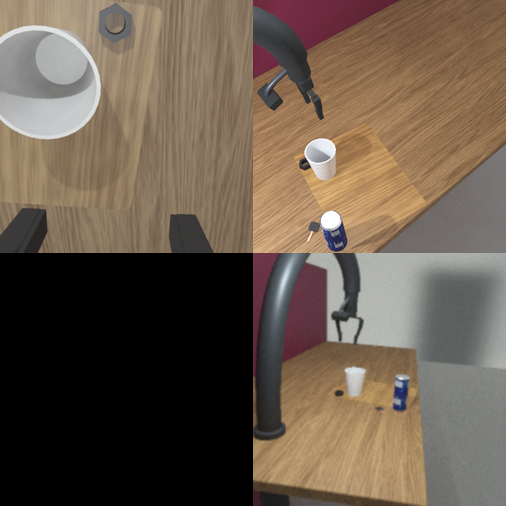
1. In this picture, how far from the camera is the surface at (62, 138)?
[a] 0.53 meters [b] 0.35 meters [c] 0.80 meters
b
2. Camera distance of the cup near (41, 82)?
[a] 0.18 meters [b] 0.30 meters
b
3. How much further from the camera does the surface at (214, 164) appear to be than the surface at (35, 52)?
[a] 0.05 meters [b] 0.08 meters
b
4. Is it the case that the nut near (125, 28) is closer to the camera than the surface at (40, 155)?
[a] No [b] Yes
b
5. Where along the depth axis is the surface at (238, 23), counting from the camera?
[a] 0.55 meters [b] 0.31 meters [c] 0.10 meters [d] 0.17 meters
b
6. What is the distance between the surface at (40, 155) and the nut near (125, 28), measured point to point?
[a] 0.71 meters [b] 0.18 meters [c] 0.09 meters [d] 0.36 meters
b
